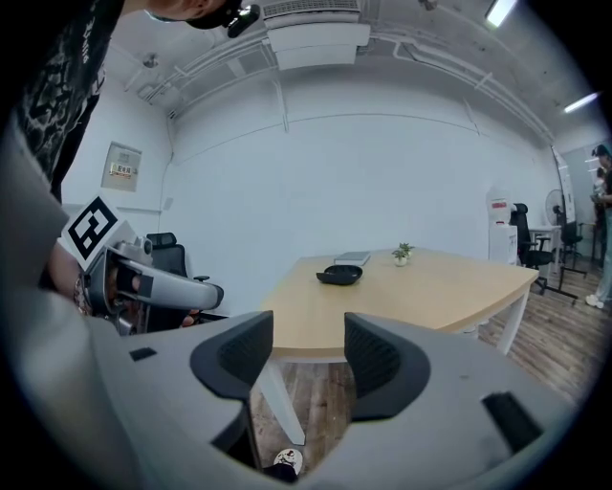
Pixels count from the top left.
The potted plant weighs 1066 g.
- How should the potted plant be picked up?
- Gently by its pot, kept upright
- Which has more distance from the camera: pixel <171, 250> or the case @ <339, 277>?
- Pixel <171, 250>.
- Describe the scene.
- An office-like room with white walls and a wood-look floor is seen through a fisheye lens, with gripper jaws in the foreground. A light wood table holds a black item, a small potted plant and a flat grey object. Black office chairs stand around the room, and people are partly visible at the left and right edges.
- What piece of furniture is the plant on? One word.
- Table
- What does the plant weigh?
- 1066 g
